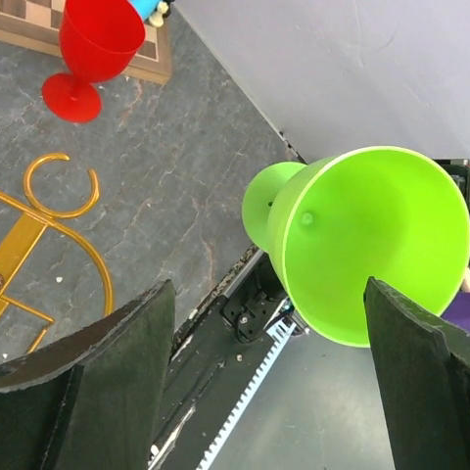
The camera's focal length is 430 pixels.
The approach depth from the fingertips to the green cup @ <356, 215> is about 71 mm.
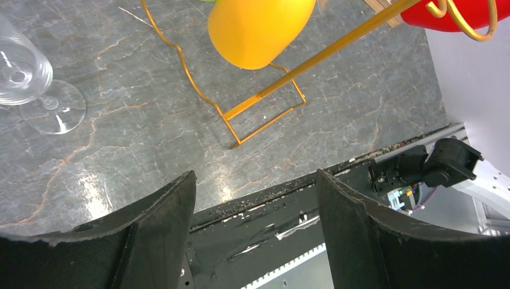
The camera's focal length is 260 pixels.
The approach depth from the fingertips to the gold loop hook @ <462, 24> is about 82 mm.
